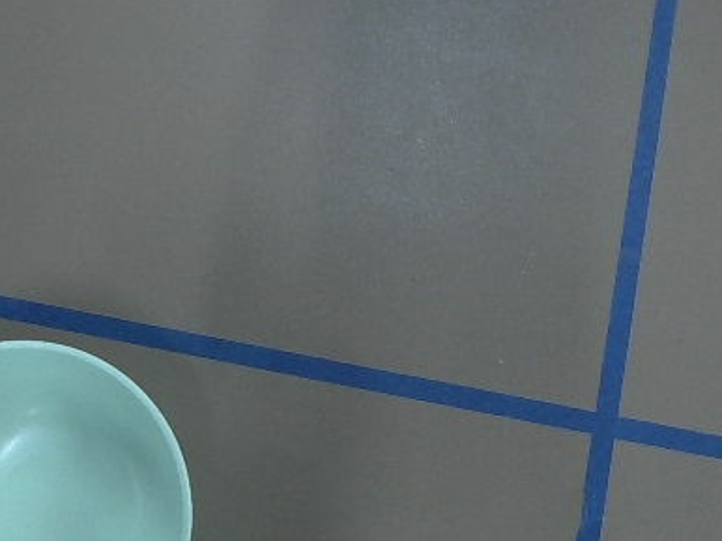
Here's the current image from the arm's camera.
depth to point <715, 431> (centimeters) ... 38.6
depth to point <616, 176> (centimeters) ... 41.1
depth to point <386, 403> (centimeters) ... 38.4
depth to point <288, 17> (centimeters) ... 42.4
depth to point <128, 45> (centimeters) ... 41.9
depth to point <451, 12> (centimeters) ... 42.7
